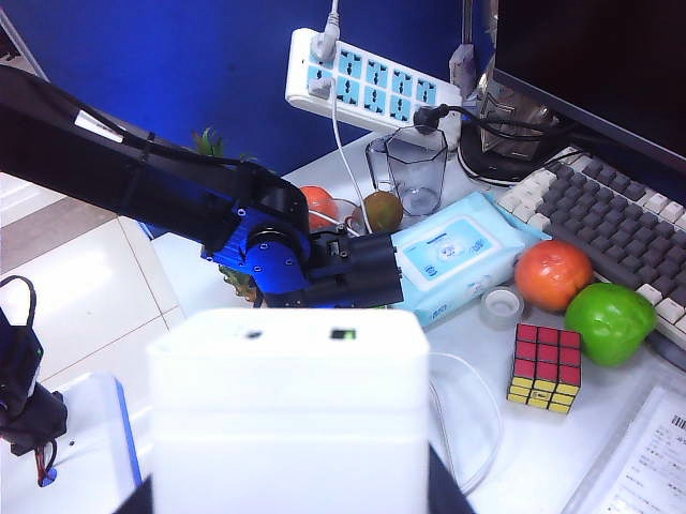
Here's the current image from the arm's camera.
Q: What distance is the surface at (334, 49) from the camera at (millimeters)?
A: 641 millimeters from the camera.
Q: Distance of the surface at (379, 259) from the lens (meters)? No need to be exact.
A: Roughly 0.37 meters from the viewpoint.
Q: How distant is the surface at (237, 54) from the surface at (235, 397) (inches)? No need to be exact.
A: It's about 25 inches.
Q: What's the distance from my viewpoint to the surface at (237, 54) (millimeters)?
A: Depth: 621 millimeters.
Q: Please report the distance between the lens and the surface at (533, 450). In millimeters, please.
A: Roughly 454 millimeters from the viewpoint.
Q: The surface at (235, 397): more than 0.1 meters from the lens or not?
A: No
